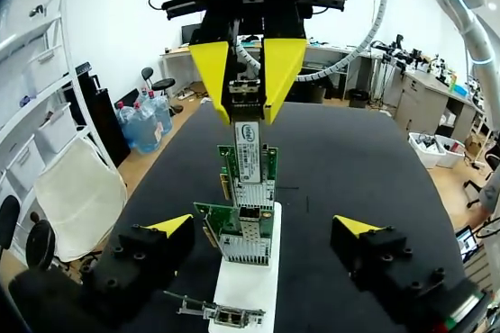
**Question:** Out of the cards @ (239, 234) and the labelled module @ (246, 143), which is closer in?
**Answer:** labelled module

